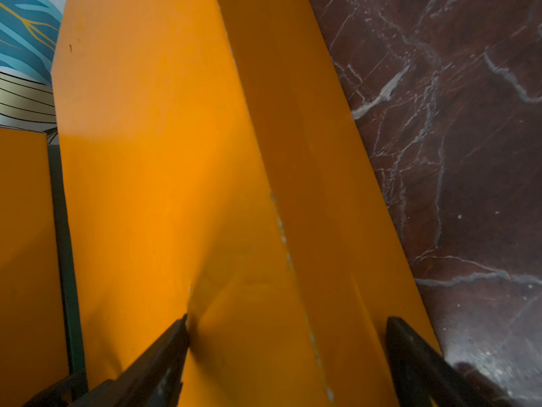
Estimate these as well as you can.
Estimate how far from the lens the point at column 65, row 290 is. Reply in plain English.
The estimated depth of the point at column 65, row 290 from the camera is 257 millimetres.
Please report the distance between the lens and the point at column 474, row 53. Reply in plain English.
The distance between the lens and the point at column 474, row 53 is 117 millimetres.
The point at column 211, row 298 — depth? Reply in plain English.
The distance between the lens and the point at column 211, row 298 is 85 millimetres.
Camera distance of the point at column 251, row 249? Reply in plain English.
The point at column 251, row 249 has a depth from the camera of 72 millimetres.
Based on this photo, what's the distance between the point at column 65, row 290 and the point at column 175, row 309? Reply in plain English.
The vector from the point at column 65, row 290 to the point at column 175, row 309 has a length of 237 millimetres.
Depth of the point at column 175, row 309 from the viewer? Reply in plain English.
The depth of the point at column 175, row 309 is 103 millimetres.
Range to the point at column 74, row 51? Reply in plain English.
From the lens, the point at column 74, row 51 is about 193 millimetres away.
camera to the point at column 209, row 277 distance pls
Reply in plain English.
The camera is separated from the point at column 209, row 277 by 86 millimetres.
